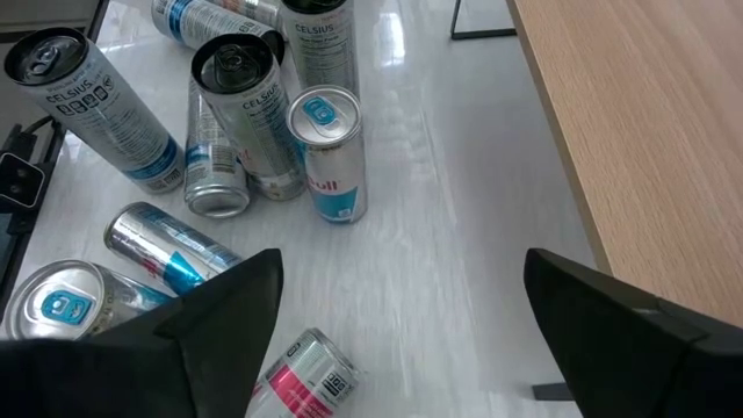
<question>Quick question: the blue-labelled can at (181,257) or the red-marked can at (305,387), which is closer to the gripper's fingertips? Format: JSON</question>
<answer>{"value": "red-marked can"}</answer>
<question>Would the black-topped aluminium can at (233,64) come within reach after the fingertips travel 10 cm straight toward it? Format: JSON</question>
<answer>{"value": false}</answer>
